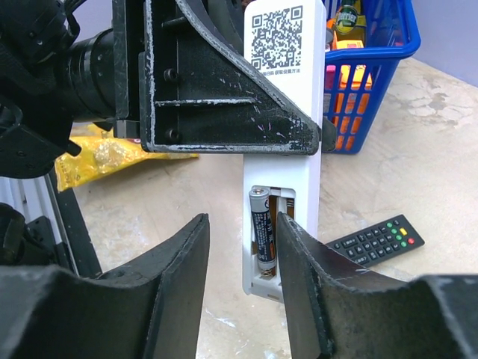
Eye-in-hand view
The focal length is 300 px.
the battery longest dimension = 4.5 cm.
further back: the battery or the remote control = The remote control.
